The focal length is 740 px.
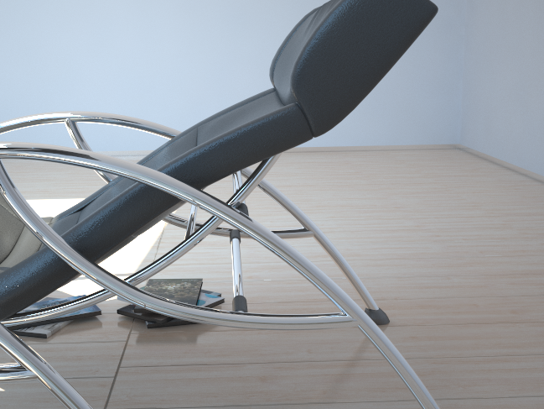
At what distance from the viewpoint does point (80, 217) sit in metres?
2.02

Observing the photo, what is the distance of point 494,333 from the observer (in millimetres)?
2226

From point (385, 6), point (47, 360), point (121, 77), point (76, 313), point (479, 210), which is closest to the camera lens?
point (385, 6)

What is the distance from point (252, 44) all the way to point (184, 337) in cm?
428

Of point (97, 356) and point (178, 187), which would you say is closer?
point (178, 187)

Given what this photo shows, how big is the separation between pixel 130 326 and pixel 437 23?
4685 mm

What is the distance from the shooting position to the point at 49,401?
1797 mm

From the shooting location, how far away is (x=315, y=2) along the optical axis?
6110 mm

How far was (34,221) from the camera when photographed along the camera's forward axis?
56.1 inches

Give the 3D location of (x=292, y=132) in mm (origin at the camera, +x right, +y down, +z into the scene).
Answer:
(40, -140, 1456)

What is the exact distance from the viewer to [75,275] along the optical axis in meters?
1.52

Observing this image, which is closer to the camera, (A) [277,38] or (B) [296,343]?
(B) [296,343]

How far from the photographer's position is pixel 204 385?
6.18 feet

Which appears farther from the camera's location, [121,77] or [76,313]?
[121,77]

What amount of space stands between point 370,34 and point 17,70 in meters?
5.22

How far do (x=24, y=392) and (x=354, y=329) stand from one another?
98 cm

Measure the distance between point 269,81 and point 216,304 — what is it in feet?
13.3

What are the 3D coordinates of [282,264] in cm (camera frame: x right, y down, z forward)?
(4, 24, 297)

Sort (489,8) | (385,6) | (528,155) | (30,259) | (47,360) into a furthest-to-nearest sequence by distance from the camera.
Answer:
(489,8)
(528,155)
(47,360)
(30,259)
(385,6)

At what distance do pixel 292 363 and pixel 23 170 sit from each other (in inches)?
158

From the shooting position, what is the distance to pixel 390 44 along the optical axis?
1.42 metres

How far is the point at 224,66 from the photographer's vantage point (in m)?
6.16

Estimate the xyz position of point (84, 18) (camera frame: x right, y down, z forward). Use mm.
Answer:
(-1518, -1502, 6015)
